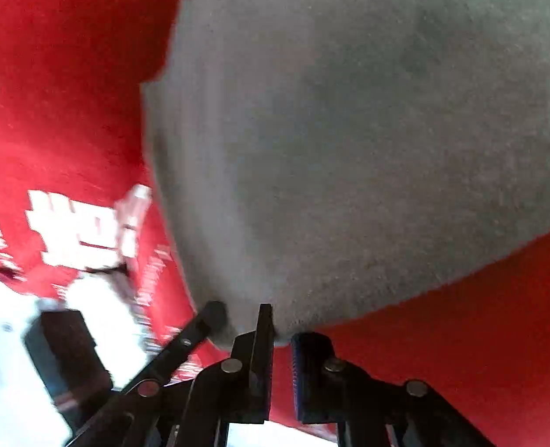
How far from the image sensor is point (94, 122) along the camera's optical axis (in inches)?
10.36

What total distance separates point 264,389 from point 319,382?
0.055ft

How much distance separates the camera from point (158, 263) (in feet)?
1.608

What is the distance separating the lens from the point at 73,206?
381mm

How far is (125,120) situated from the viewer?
0.294 meters

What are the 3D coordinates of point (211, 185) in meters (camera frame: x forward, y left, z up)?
(0.186, 0.045, 0.027)

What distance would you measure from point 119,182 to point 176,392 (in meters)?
0.415

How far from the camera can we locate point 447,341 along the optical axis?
13.0cm

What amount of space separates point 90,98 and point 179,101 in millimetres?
135

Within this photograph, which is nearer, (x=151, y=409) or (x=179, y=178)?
(x=151, y=409)

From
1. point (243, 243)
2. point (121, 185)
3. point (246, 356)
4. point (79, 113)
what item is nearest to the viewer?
point (246, 356)

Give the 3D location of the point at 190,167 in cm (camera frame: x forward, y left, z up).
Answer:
(20.5, 6.7, 4.5)

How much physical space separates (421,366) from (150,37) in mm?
377

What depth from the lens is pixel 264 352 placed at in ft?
0.276

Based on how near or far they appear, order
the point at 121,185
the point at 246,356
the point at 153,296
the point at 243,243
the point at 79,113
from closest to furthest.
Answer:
1. the point at 246,356
2. the point at 243,243
3. the point at 79,113
4. the point at 121,185
5. the point at 153,296

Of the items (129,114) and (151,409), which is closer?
(151,409)

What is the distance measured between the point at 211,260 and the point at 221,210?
0.047 meters

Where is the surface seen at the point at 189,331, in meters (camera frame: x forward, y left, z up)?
(0.186, 0.065, -0.080)

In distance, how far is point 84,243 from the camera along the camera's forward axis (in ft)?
1.615

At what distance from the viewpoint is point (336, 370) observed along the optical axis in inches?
2.77

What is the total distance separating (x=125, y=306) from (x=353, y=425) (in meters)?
0.779

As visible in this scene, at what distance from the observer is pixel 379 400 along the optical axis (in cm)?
5.7

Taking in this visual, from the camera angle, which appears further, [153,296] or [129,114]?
[153,296]
